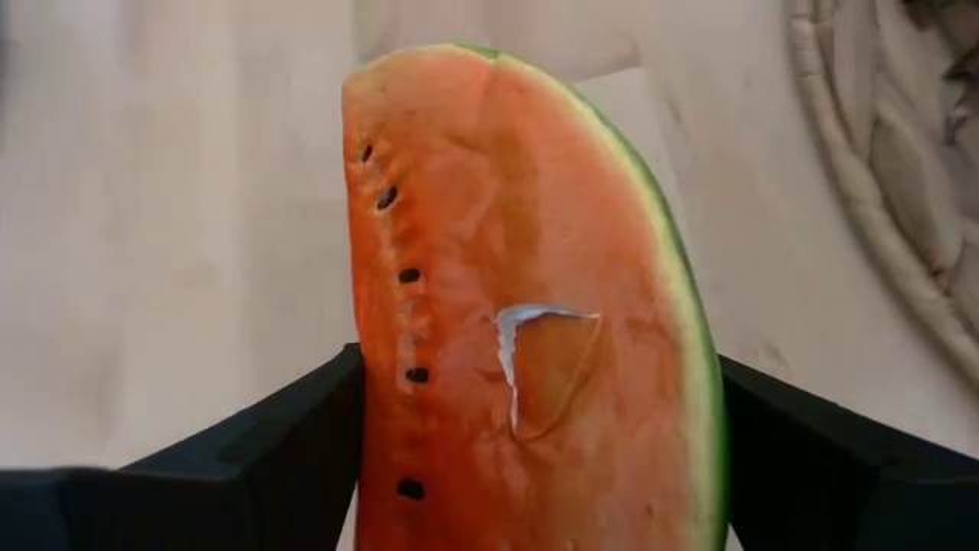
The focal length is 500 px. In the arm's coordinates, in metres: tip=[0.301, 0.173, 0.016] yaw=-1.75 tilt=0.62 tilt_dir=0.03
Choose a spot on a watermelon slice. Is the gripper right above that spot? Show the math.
Watermelon slice: pixel (545, 443)
Where the gripper would land: (533, 363)
Gap right in the image ~ 0.003 m
Gap up in the image ~ -0.015 m
Image right, in the arm's axes = (cos(yaw), sin(yaw)) = (cos(-1.75), sin(-1.75)) = (-0.178, -0.984)
Image up, in the arm's axes = (-sin(yaw), cos(yaw)) = (0.984, -0.178)
Move = gap right * image right + gap up * image up = 0.003 * (-0.178, -0.984) + (-0.015) * (0.984, -0.178) = (-0.015, 0.000) m
New position = tip + move = (0.301, 0.173) + (-0.015, 0.000) = (0.286, 0.173) m
Distance to move = sqrt((-0.015)**2 + 0.000**2) = 0.015 m
Lined up (within 0.02 m)? 0.015 < 0.02, so yes
